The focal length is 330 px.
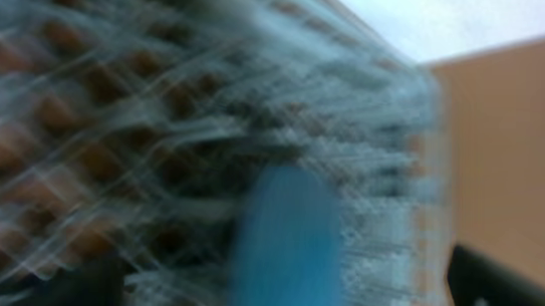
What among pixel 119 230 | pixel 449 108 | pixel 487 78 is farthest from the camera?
pixel 449 108

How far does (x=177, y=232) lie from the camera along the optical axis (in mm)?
256

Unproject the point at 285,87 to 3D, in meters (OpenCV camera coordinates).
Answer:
(0.014, -0.067, 0.334)

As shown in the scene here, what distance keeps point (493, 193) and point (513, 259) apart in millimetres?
97

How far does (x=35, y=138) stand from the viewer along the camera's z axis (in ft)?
0.671

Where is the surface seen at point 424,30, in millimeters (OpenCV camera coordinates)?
(254, -206, 532)

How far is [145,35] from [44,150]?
4.14 inches

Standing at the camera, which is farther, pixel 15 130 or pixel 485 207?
pixel 485 207

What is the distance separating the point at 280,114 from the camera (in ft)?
1.077

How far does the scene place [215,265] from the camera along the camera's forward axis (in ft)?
0.894

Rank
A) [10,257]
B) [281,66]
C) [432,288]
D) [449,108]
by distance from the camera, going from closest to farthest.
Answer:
[10,257]
[281,66]
[432,288]
[449,108]

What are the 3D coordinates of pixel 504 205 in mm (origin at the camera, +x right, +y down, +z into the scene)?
(346, 78, 466)

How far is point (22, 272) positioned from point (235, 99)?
192mm

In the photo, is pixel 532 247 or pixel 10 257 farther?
pixel 532 247

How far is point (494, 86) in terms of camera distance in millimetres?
516

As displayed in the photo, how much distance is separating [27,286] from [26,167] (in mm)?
70

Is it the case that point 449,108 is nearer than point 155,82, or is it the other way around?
point 155,82

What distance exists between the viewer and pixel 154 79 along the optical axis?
250 mm

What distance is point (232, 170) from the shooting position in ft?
0.954

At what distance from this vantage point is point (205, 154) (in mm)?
276

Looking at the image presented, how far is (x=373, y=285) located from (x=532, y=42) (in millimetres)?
450

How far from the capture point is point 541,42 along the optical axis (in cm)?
48.0

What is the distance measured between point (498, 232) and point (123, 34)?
21.13 inches
